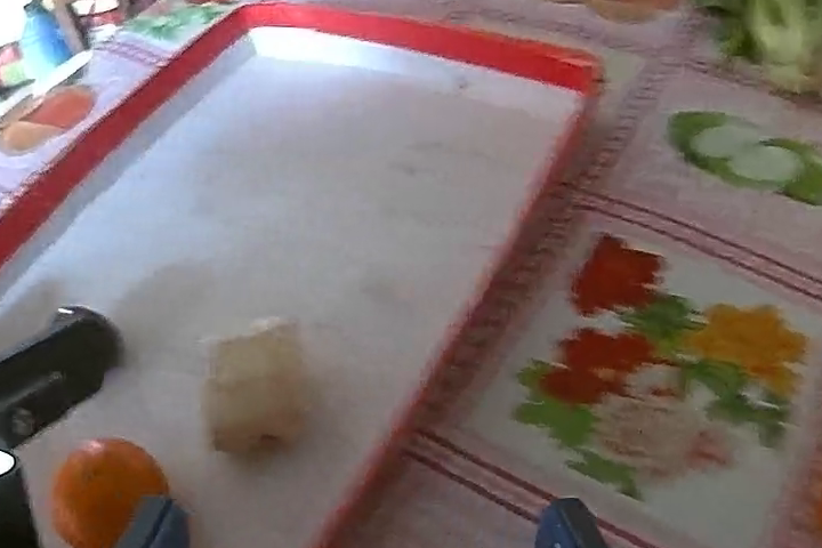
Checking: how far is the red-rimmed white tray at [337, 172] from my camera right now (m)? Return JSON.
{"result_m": 0.291}
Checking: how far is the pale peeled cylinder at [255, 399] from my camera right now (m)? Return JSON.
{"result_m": 0.199}
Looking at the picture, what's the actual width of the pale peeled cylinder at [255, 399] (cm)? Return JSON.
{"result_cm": 3.0}
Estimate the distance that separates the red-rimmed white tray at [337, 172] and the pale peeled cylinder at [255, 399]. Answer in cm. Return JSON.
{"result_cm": 12.8}
